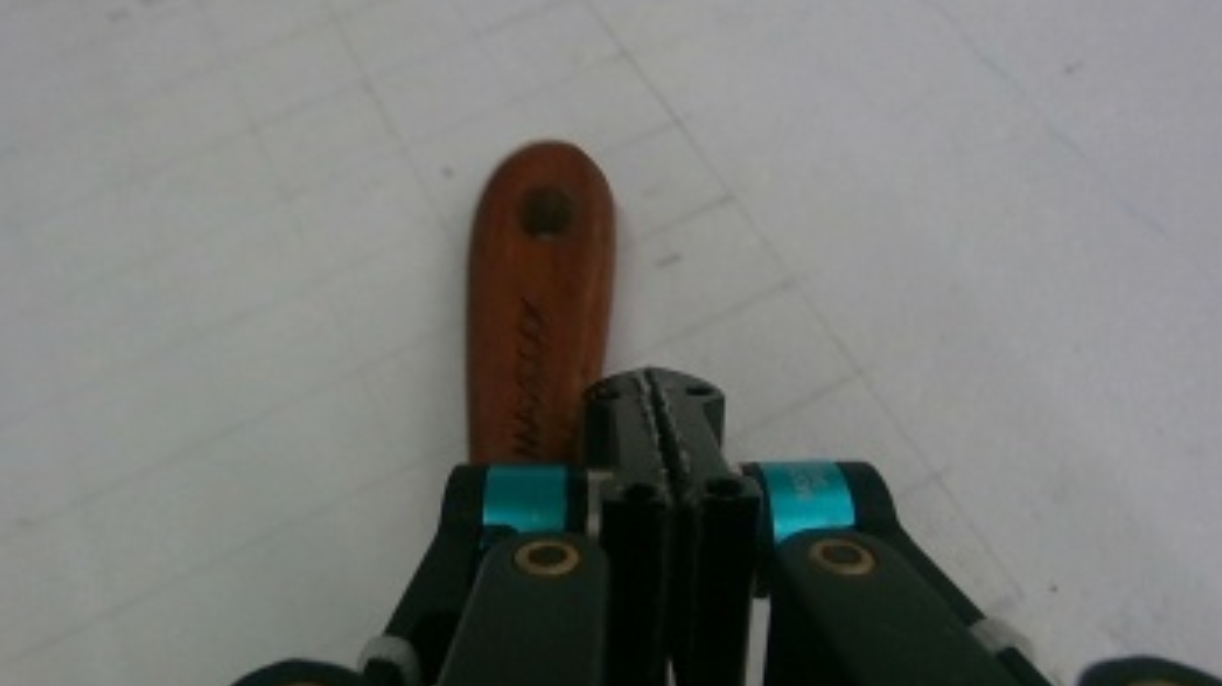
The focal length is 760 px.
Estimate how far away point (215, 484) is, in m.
0.120
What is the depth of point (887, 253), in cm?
12.9
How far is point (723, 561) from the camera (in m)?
0.073
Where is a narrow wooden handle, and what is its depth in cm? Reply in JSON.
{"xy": [544, 215], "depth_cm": 12.5}
